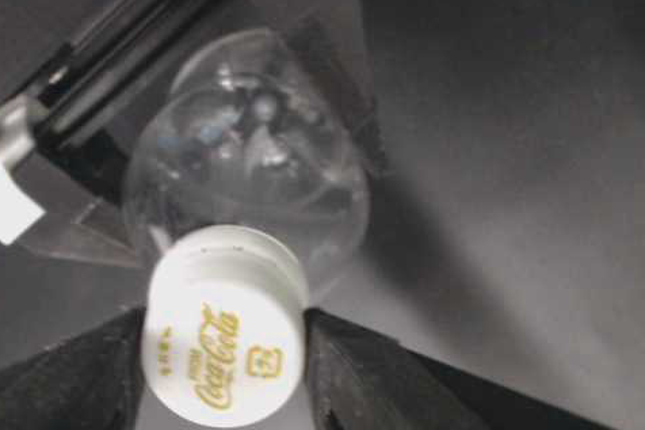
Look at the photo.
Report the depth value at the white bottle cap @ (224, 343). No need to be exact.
approx. 17 centimetres
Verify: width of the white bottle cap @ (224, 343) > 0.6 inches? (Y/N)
Y
